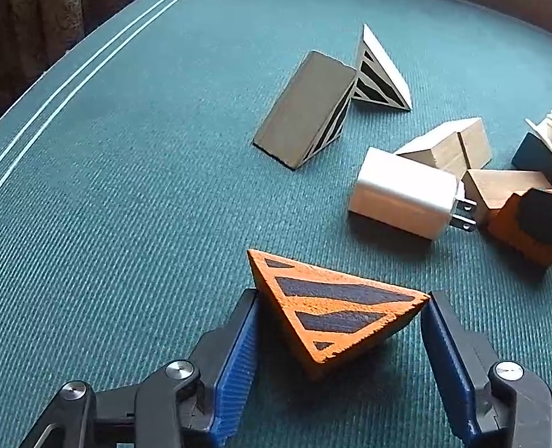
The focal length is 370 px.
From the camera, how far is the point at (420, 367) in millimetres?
123 mm
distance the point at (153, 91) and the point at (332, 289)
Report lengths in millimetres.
174 mm
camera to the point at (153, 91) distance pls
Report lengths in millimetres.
214 mm
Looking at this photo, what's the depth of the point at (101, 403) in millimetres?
76 mm
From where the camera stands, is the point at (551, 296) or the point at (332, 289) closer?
the point at (332, 289)
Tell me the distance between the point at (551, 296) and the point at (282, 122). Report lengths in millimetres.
160 mm
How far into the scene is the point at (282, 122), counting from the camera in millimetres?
182 mm
